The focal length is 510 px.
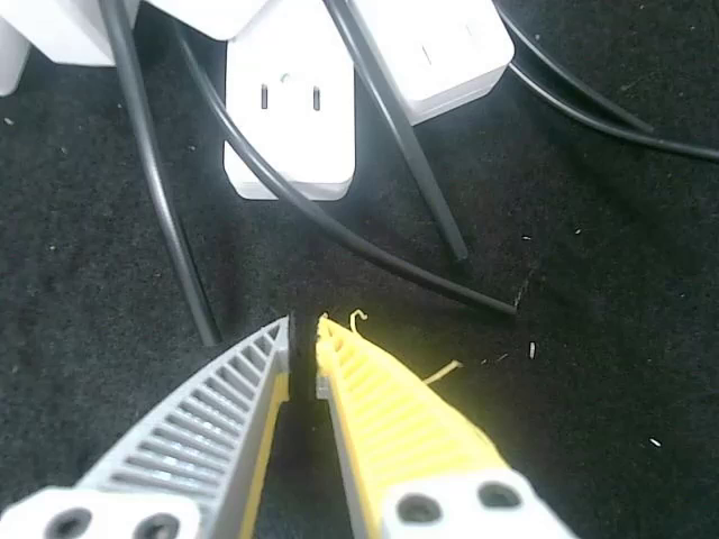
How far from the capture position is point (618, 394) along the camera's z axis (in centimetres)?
14.0

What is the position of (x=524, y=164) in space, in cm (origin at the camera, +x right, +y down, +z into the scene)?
(5.1, -2.8, 14.7)

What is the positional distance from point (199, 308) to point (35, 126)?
2.85 inches

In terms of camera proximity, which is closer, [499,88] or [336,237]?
[336,237]

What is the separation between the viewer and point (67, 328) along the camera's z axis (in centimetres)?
13.7

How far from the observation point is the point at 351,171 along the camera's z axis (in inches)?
5.01

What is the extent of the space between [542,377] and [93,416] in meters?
0.120

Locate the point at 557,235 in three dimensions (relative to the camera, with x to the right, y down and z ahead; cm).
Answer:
(5.9, -0.8, 14.5)

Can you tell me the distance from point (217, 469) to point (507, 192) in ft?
0.346

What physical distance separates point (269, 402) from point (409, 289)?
0.176 feet

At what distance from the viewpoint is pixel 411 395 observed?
99 mm

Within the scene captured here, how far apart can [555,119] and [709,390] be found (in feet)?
0.285

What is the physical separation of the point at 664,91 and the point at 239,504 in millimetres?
158

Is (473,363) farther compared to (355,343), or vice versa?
(473,363)

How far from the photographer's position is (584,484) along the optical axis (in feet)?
0.449

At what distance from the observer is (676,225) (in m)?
0.146

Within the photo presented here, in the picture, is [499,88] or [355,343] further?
[499,88]

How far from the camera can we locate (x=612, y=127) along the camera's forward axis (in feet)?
0.482

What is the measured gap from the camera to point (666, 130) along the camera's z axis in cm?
15.0

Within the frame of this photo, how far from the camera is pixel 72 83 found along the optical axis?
14.5 cm

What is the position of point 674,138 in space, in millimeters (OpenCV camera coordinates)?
(95, -36, 149)
